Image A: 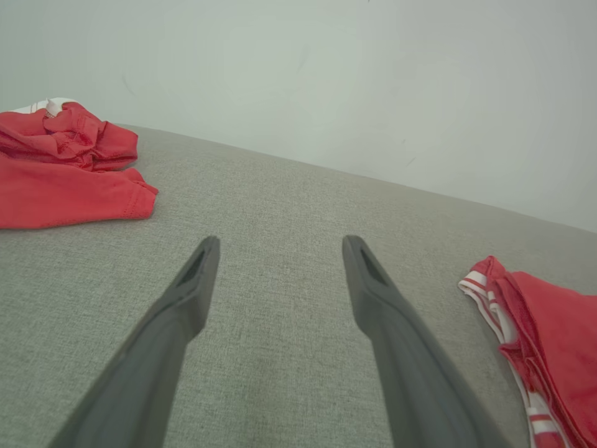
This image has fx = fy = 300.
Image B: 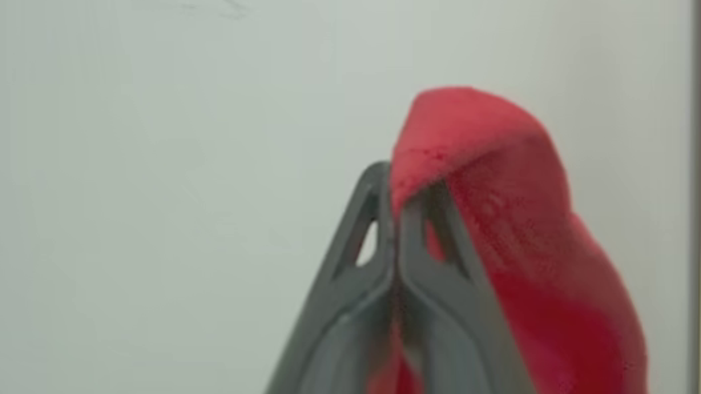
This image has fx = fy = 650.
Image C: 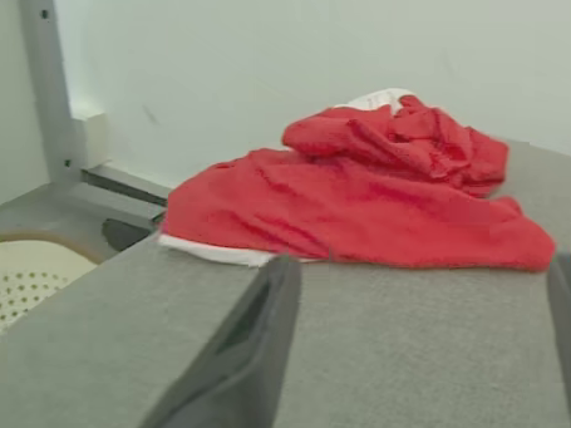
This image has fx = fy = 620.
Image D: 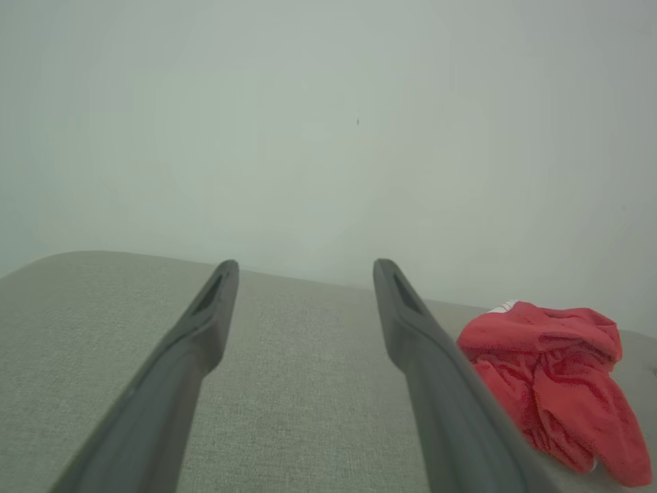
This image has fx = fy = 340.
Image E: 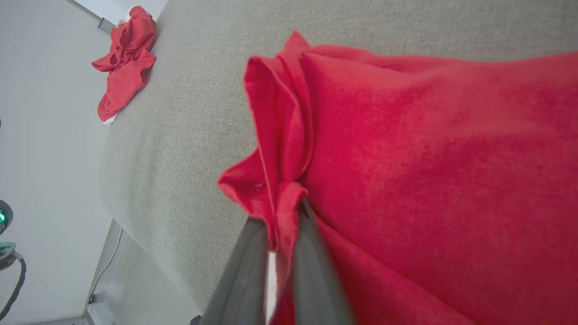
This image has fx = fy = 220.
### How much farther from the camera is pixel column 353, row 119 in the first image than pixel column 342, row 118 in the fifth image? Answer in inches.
19.7 inches

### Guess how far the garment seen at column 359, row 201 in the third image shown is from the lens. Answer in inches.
Around 14.4 inches

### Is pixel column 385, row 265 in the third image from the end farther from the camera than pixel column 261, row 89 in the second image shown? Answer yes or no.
No

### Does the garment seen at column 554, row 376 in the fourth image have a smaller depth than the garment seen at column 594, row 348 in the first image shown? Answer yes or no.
No

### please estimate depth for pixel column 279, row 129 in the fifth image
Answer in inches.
Around 4.4 inches

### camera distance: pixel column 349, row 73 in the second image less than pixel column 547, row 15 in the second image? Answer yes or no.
Yes

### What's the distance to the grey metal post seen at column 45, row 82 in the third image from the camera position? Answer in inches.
Around 37.7 inches

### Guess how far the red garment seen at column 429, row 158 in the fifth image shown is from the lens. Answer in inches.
Around 3.5 inches

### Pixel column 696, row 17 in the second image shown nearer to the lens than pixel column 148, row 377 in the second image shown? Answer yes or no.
No

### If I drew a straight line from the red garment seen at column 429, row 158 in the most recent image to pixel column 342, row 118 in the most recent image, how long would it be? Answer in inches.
Around 1.7 inches

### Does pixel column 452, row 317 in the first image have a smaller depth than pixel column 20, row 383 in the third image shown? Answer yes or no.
Yes

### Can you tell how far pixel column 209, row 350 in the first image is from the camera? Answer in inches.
Around 6.9 inches

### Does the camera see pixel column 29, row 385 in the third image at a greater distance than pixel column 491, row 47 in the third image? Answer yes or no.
No

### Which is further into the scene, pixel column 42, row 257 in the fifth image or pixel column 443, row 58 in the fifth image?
Pixel column 42, row 257 in the fifth image

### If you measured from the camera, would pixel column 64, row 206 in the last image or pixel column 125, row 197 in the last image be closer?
Pixel column 125, row 197 in the last image

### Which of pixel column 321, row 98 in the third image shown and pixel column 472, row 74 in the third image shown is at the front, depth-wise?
Pixel column 472, row 74 in the third image shown

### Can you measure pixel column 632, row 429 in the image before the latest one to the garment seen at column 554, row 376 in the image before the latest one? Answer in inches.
Around 2.5 inches

